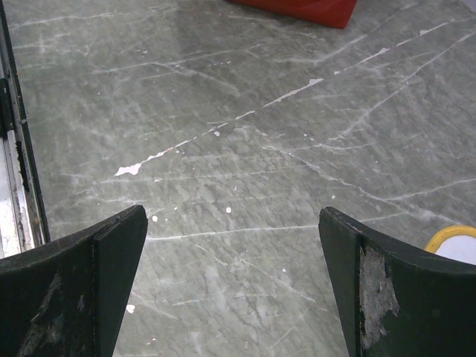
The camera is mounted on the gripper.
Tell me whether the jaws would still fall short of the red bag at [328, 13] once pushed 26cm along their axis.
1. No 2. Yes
2
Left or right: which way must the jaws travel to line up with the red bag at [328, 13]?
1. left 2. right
2
